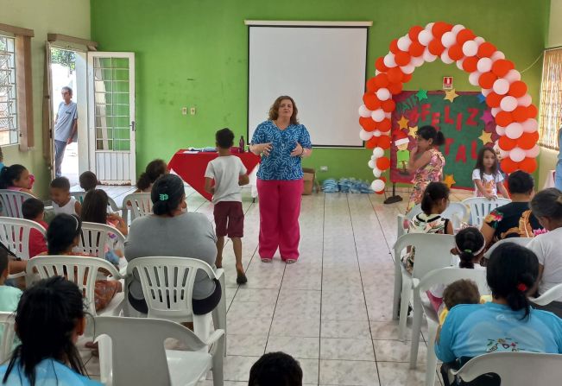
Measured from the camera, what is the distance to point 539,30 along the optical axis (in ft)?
31.9

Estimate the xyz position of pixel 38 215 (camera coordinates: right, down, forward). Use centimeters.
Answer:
(-162, 15, 434)

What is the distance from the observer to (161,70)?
34.0 feet

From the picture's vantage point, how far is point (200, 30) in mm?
10219

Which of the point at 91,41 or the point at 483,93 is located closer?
the point at 483,93

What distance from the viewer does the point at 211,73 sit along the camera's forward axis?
407 inches

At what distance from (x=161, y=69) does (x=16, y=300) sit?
796 cm

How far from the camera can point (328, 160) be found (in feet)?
34.0

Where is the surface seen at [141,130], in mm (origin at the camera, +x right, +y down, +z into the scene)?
(-2261, -1005, 10484)

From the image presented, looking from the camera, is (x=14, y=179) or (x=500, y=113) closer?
(x=14, y=179)

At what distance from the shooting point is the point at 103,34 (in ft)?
33.8

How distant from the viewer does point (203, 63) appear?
10320 millimetres

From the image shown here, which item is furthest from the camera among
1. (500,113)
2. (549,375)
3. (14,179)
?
(500,113)

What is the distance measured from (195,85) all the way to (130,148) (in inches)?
57.2

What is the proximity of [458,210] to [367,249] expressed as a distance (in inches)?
64.6

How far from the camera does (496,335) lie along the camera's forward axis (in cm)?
238

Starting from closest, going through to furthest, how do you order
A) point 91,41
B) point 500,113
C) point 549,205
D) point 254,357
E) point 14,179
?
point 549,205 → point 254,357 → point 14,179 → point 500,113 → point 91,41

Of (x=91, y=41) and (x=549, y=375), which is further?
(x=91, y=41)

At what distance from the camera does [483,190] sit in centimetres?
589

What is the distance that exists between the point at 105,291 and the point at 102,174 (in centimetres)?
711

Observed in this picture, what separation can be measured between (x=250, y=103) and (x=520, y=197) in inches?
264

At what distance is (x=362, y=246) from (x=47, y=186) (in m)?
4.65

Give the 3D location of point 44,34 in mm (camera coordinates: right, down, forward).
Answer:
(-3163, -2124, 8672)
